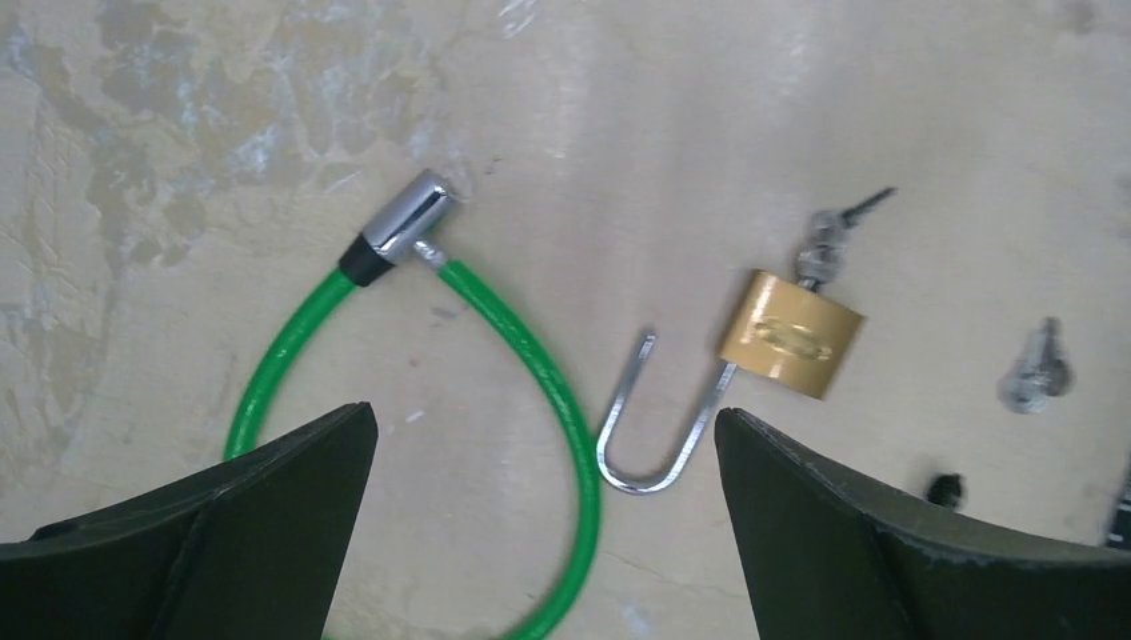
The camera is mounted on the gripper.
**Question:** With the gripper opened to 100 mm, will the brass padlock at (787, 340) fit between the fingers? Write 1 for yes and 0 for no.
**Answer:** 1

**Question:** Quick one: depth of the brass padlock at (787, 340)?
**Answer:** Roughly 264 mm.

